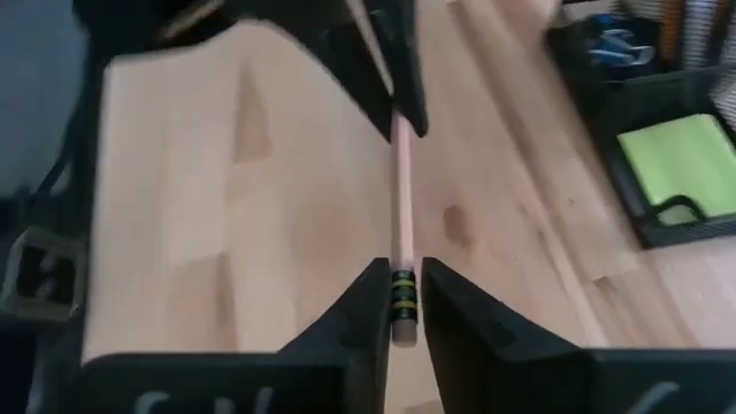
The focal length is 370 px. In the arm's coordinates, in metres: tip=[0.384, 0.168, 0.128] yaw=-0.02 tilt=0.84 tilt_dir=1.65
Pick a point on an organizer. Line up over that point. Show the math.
Organizer: pixel (625, 105)
Going straight down, the gripper lands at: (415, 338)
Gap right in the picture ≈ 0.162 m
Gap up in the picture ≈ 0.160 m
Picture right, in the arm's axes = (cos(yaw), sin(yaw)) = (cos(-0.02), sin(-0.02)) = (1.000, -0.020)
Picture up, in the arm's axes = (-sin(yaw), cos(yaw)) = (0.020, 1.000)
Move = gap right * picture right + gap up * picture up = 0.162 * (1.000, -0.020) + 0.160 * (0.020, 1.000) = (0.165, 0.157) m
Target = tip + move = (0.384, 0.168) + (0.165, 0.157) = (0.549, 0.325) m
Distance to move = sqrt(0.165^2 + 0.157^2) = 0.228 m
Lined up before the move (within 0.02 m)? 0.228 >= 0.02, so no
